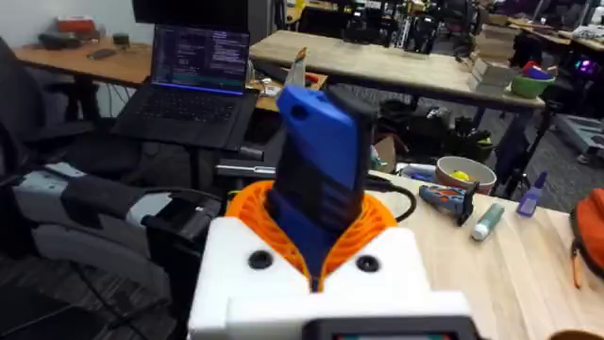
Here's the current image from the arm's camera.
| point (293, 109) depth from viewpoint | 0.16 m. |
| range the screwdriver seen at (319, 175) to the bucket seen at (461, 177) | 0.86 m. |
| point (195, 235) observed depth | 0.34 m. |
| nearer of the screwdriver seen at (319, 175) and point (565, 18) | The screwdriver seen at (319, 175). |
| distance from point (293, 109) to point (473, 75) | 2.28 m. |
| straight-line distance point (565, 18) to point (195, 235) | 6.26 m. |
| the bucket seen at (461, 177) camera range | 0.92 m. |
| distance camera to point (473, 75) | 2.12 m. |
